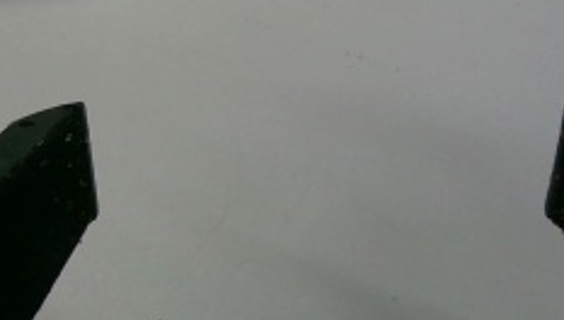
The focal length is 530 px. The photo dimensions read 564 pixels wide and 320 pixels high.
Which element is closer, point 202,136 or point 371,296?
point 371,296

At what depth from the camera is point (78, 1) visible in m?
0.231

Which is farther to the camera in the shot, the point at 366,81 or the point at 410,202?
the point at 366,81

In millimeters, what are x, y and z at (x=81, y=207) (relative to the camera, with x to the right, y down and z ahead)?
(-35, 8, 92)

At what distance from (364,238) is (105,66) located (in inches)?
4.72

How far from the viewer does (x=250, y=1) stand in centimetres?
22.6

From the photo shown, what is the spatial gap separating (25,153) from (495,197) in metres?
0.130

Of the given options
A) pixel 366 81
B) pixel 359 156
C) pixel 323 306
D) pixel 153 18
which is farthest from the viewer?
pixel 153 18

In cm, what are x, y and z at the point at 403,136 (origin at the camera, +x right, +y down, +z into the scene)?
(4.0, -0.8, 17.5)

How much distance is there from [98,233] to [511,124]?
13.6cm

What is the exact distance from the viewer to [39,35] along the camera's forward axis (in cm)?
21.6

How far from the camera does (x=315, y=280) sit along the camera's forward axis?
145 millimetres

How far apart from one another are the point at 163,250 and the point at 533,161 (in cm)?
11.6

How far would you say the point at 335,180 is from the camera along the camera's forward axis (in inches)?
6.49

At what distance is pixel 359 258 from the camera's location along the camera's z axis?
0.486ft

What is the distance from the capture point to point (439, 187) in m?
0.162

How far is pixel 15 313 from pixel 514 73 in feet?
0.581

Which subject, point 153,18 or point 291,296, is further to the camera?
point 153,18

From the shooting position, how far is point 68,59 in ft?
0.673

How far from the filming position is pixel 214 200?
0.530ft

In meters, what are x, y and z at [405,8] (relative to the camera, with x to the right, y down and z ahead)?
(0.052, -0.064, 0.219)

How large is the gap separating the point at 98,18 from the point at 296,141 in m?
0.111

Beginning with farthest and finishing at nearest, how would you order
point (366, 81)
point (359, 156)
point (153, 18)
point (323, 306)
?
point (153, 18) > point (366, 81) > point (359, 156) > point (323, 306)
